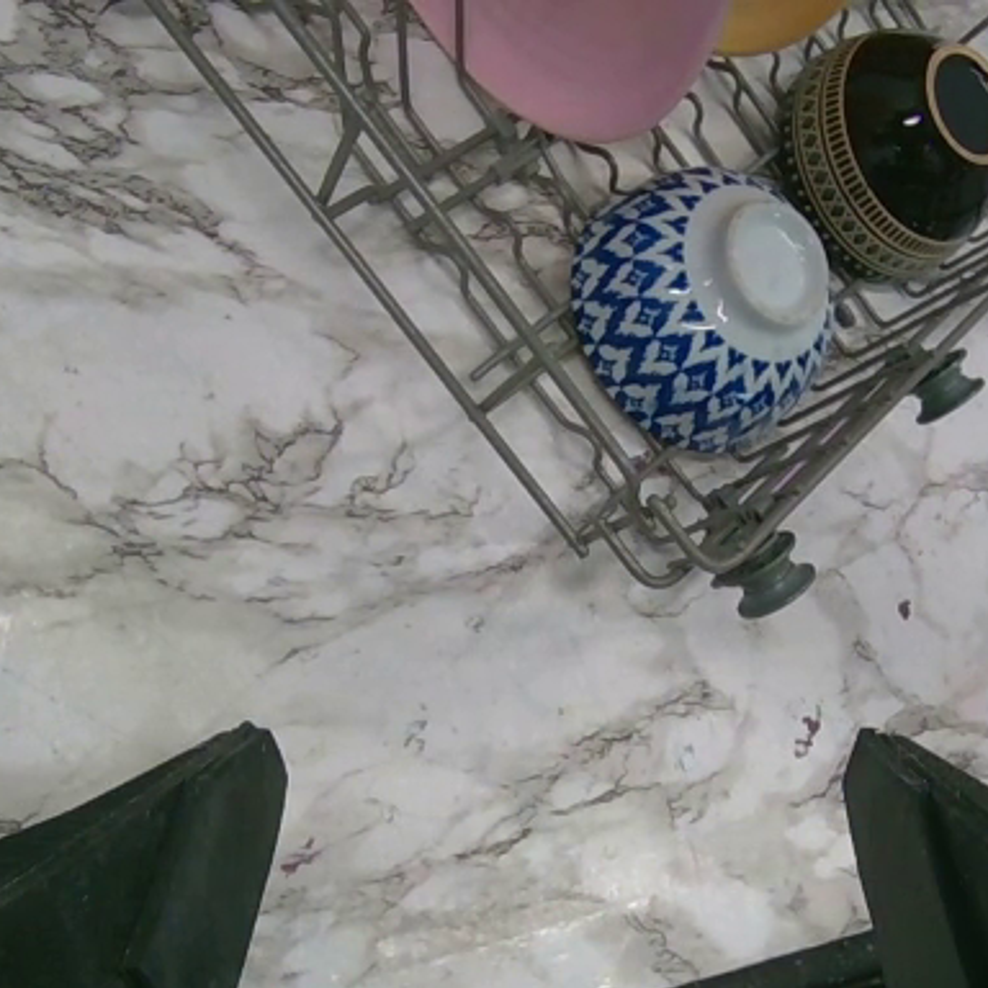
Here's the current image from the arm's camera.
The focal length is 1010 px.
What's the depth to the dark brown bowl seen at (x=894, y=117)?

16.7 inches or so.

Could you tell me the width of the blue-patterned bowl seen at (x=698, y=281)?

Somewhere near 3.8 inches.

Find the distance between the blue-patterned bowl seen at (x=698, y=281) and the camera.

I'd estimate 14.6 inches.

